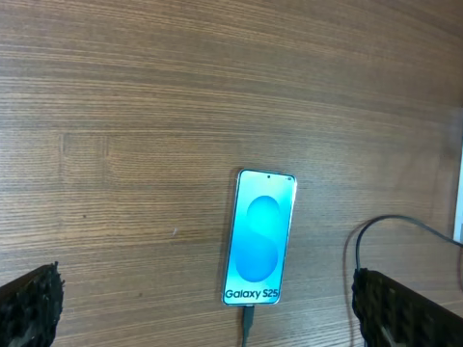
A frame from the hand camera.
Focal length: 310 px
How far should you strafe to line up with the phone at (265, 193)? 5.6 cm right to line up with the phone.
How much further along its pointing direction must the tool tip go to reach the level of the phone? Around 22.2 cm to go.
